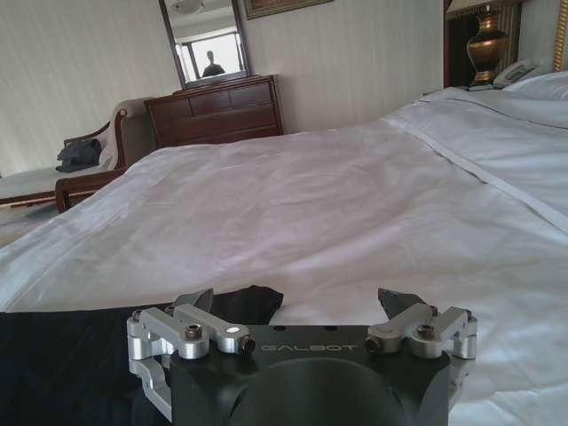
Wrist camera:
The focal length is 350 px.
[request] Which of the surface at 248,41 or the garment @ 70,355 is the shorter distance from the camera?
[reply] the garment @ 70,355
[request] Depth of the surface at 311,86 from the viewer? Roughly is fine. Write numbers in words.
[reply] three hundred thirty-eight centimetres
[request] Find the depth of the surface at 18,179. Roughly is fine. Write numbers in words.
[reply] three hundred thirty-six centimetres
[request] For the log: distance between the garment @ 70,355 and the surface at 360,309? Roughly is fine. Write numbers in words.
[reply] thirty-six centimetres
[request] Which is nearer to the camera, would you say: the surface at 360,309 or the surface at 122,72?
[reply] the surface at 360,309
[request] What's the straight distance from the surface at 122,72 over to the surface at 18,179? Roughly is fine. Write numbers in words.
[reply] one hundred forty-seven centimetres
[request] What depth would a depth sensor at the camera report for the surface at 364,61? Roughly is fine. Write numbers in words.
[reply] three hundred twenty-seven centimetres
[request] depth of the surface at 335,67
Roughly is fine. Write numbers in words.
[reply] three hundred thirty centimetres
